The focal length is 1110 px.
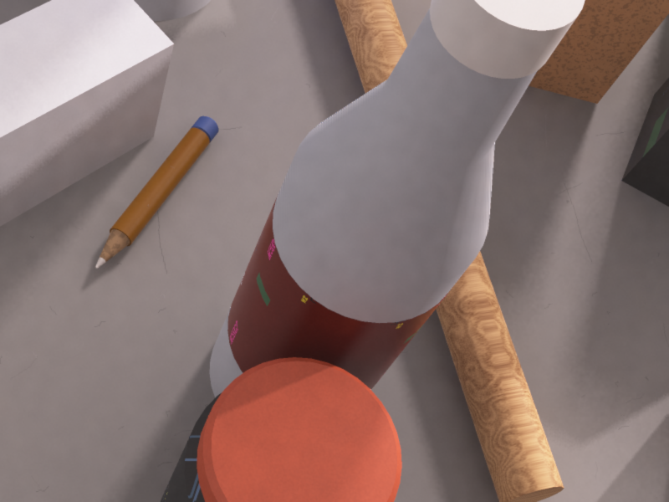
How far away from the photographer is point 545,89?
1.775 ft

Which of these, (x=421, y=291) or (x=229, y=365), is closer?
(x=421, y=291)

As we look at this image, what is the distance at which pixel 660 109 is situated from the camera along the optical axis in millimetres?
528

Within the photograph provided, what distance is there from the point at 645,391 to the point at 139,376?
0.703ft

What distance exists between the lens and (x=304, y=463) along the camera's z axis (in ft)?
1.027

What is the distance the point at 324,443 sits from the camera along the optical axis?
31.7cm

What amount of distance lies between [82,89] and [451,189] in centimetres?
17.1

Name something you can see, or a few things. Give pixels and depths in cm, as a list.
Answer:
- pen (159, 187): 44.9 cm

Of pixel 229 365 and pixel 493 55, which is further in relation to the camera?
pixel 229 365

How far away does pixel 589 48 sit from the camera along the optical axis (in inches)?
20.19

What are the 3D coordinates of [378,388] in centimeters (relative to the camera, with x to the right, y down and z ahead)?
(1.8, 5.5, 44.3)

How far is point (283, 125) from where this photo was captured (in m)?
0.492

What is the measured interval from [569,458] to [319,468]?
17.1cm

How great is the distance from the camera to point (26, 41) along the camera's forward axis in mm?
402

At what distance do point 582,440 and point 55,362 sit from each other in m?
0.213

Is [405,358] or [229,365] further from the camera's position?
[405,358]

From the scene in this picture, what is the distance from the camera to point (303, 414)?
1.049 feet

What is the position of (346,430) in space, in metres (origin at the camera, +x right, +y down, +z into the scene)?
(0.004, 0.052, 0.321)
